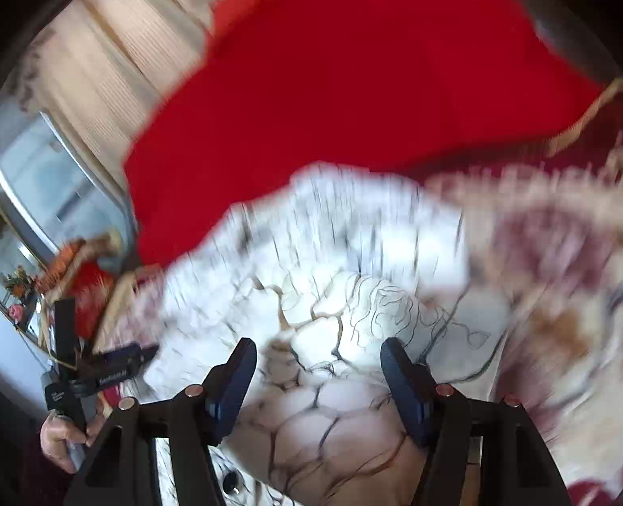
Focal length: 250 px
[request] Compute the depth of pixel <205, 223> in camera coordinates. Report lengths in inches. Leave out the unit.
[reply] 22
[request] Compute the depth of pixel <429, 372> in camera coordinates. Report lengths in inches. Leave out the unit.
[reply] 3
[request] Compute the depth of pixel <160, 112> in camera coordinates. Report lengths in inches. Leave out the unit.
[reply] 22
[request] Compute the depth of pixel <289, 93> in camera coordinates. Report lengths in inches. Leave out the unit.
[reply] 15
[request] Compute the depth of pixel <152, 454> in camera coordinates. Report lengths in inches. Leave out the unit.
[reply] 2
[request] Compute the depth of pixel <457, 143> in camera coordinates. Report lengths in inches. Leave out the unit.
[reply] 11
